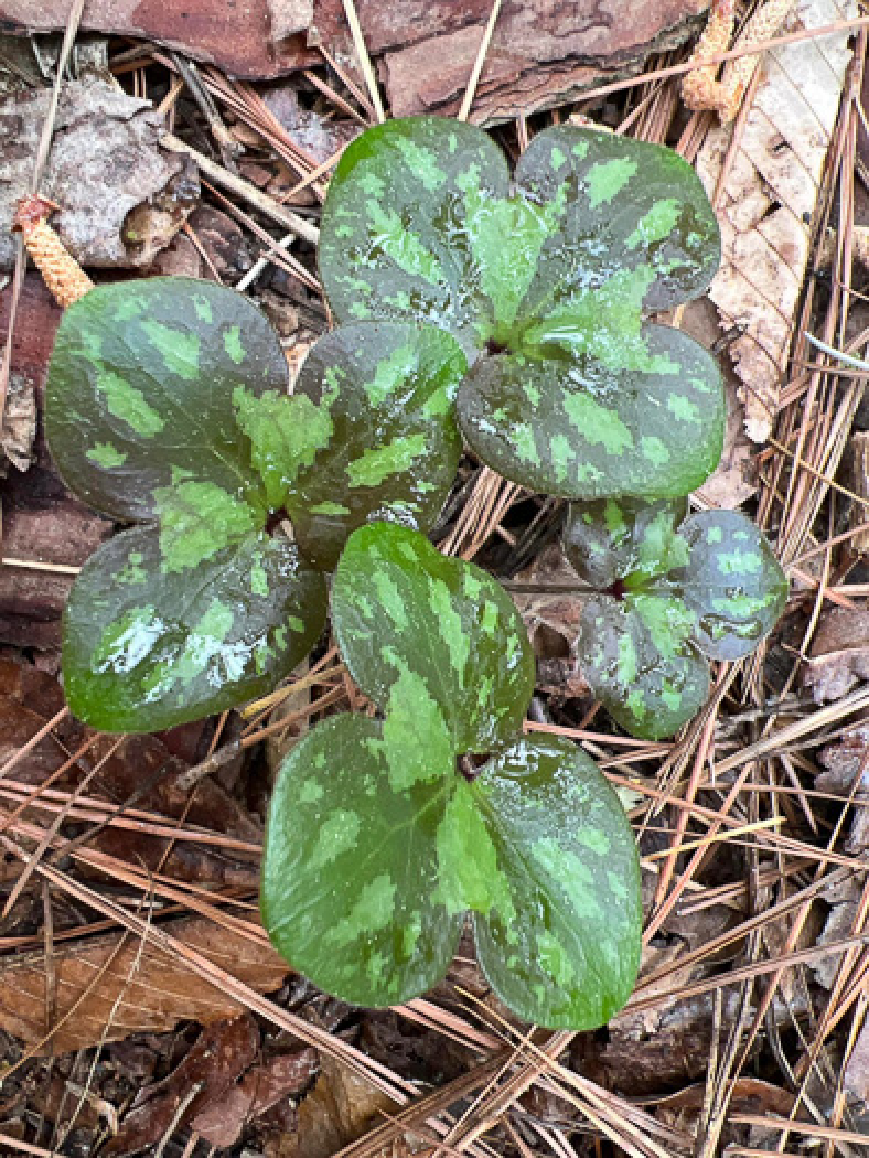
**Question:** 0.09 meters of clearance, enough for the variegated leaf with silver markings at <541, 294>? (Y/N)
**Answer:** Y

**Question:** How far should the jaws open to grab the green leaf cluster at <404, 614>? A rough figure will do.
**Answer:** Approximately 9 centimeters

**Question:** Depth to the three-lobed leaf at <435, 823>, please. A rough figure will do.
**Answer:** Approximately 17 centimeters

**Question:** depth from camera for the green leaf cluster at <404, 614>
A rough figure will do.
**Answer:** Approximately 16 centimeters

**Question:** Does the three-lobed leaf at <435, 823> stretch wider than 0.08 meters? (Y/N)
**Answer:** N

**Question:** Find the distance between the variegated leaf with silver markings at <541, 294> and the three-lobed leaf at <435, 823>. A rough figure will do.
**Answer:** Approximately 8 centimeters

